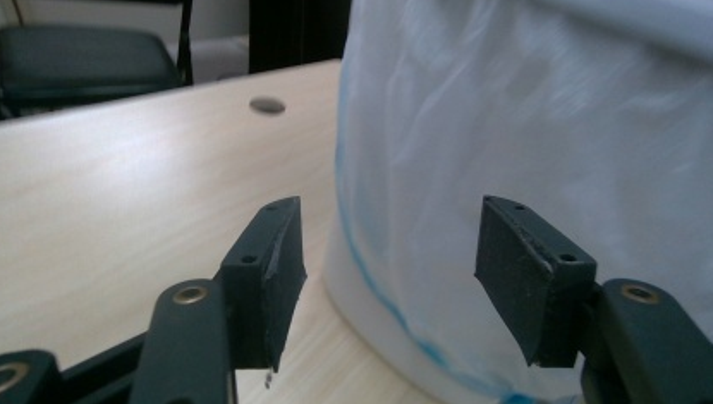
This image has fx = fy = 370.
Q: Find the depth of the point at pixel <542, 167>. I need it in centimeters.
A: 14.8cm
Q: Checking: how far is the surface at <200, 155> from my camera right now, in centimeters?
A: 40.4cm
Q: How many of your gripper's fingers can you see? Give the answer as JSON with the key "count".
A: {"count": 2}
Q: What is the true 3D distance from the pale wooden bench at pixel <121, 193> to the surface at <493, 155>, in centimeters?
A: 32.8cm
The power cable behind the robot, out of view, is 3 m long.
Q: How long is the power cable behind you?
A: It's 3 m long.
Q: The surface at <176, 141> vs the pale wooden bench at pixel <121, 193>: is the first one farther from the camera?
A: yes
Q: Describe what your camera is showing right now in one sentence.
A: Two black gripper fingers are in front of a white container lined with a translucent bag with a blue edge, standing on a light wood-look surface with a dark chair behind it.
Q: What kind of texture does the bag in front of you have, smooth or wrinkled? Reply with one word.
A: Wrinkled
